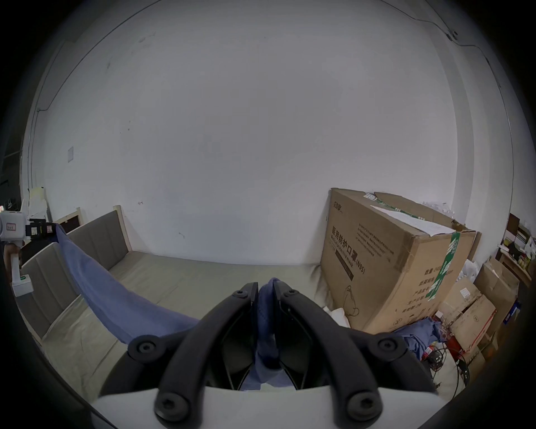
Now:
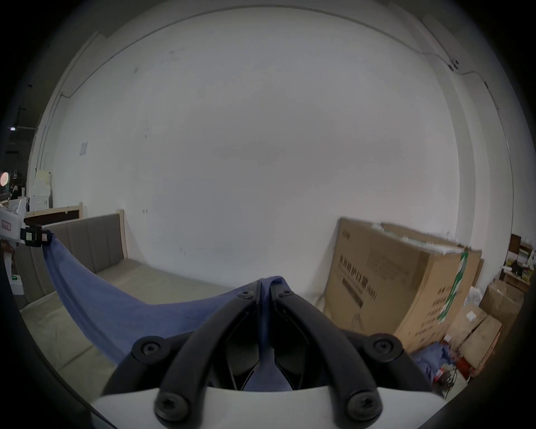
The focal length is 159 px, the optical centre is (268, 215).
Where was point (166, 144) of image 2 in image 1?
[150, 134]
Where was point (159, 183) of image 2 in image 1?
[149, 174]
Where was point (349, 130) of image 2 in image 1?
[337, 98]
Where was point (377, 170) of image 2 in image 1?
[368, 138]
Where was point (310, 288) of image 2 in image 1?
[307, 257]
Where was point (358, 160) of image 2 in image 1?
[348, 129]
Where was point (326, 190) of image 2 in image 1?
[315, 161]
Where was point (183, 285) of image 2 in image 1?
[187, 267]
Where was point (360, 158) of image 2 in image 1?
[350, 127]
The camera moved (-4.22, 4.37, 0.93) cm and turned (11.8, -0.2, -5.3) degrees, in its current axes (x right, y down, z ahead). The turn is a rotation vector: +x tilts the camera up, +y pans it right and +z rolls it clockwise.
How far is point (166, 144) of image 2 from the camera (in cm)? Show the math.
In image 1: (150, 134)
Lens distortion: too large to triangulate
Estimated depth ≈ 84.0 cm
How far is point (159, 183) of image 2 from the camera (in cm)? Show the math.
In image 1: (149, 174)
Lens distortion: too large to triangulate
Estimated depth ≈ 86.9 cm
